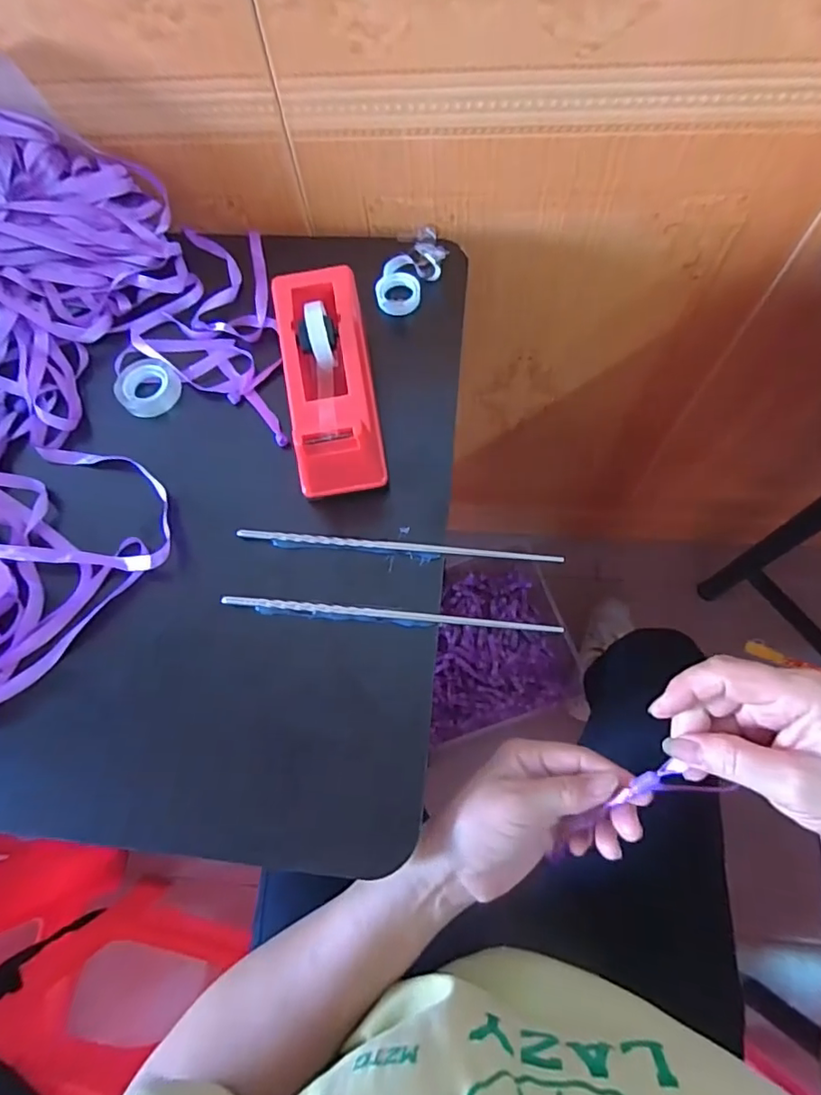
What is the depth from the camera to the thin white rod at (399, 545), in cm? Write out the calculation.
Edges: (236, 534), (564, 559)
Physical span across the line of sight ~ 22.7 cm
Span in the image = sqrt((564 - 236)**2 + (559 - 534)**2) = 329 px
Focal length ~ 550 px
Depth = focal length * physical span / span in the image = 550 * 22.7 / 329 = 37.9 cm
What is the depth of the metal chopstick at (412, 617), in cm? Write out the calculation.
Edges: (221, 602), (563, 632)
Physical span across the line of sight ~ 22.8 cm
Span in the image = sqrt((563 - 221)**2 + (632 - 602)**2) = 343 px
Depth = focal length * physical span / span in the image = 550 * 22.8 / 343 = 36.6 cm
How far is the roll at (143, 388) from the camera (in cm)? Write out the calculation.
Edges: (113, 388), (182, 388)
Physical span across the line of sight ~ 5.6 cm
Span in the image = 182 - 113 = 69 px
Depth = focal length * physical span / span in the image = 550 * 5.6 / 69 = 44.6 cm
